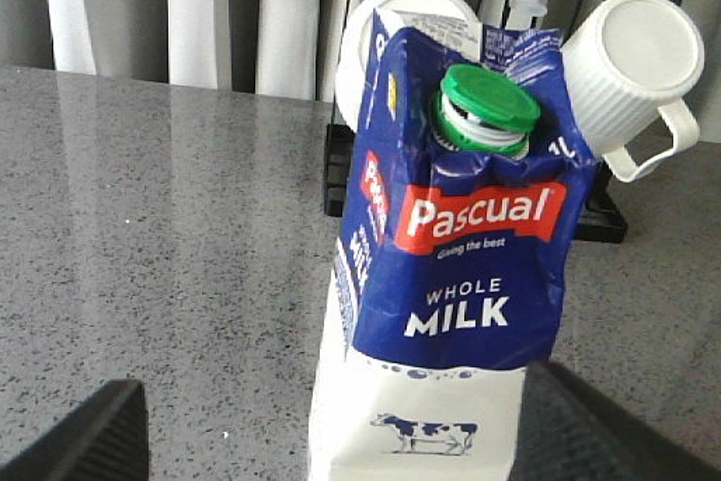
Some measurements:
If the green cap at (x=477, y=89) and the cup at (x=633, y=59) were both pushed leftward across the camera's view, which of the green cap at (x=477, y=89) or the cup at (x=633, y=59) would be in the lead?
the green cap
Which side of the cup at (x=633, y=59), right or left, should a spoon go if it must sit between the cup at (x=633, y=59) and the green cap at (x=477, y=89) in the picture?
left
